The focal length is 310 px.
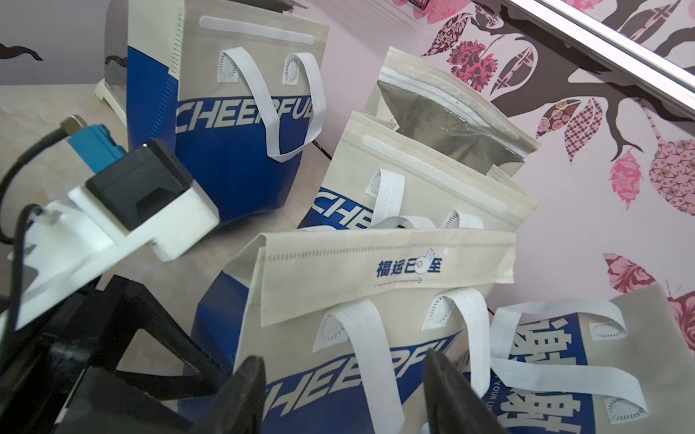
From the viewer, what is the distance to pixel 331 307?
166 millimetres

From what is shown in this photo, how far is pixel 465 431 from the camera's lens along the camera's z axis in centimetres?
7.1

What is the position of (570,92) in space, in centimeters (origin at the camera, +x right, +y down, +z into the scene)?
(34.5, -18.2, 47.0)

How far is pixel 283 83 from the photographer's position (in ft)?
1.17

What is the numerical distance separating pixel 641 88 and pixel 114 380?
631 millimetres

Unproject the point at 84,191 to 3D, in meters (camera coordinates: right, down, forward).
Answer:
(-0.105, -0.010, 0.120)

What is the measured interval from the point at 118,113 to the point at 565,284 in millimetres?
804

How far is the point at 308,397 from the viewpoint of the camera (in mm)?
194

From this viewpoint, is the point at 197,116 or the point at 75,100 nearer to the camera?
the point at 197,116

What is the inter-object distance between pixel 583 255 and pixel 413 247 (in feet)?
1.68

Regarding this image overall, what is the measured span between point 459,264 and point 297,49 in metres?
0.29

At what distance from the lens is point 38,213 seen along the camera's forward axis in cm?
12.2

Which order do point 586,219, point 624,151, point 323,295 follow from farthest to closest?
point 586,219 > point 624,151 > point 323,295

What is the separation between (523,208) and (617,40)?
0.990 ft

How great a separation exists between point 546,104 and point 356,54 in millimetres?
373

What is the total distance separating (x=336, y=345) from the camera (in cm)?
18.1

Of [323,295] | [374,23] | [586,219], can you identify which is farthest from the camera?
[374,23]

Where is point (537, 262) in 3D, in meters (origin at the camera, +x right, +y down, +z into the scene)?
(0.349, 0.076, 0.576)

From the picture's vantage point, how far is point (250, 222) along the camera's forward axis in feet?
1.56

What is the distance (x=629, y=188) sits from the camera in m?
0.47

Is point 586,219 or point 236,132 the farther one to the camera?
point 586,219

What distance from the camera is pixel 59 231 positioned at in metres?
0.13
